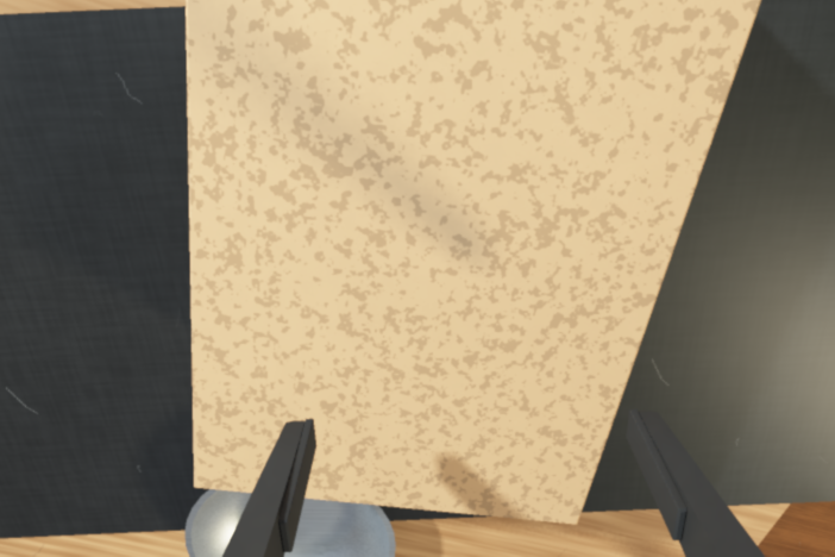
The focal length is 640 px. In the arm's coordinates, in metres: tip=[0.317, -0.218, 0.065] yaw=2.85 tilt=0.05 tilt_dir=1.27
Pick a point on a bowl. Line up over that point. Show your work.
Bowl: at (314, 533)
Going straight down, the gripper lands at: (463, 348)
Gap right in the image ≈ -0.076 m
Gap up in the image ≈ -0.168 m
Image right, in the arm's axes = (cos(yaw), sin(yaw)) = (cos(2.85), sin(2.85)) = (-0.958, 0.287)
Image up, in the arm's axes = (-sin(yaw), cos(yaw)) = (-0.287, -0.958)
Move = gap right · image right + gap up · image up = -0.076 · (-0.958, 0.287) + (-0.168) · (-0.287, -0.958) = (0.121, 0.139) m
Target = tip + move = (0.317, -0.218) + (0.121, 0.139) = (0.438, -0.079) m
Distance to move = √(0.121² + 0.139²) = 0.184 m
Lined up before moving (within 0.02 m)? 0.184 ≥ 0.02, so no
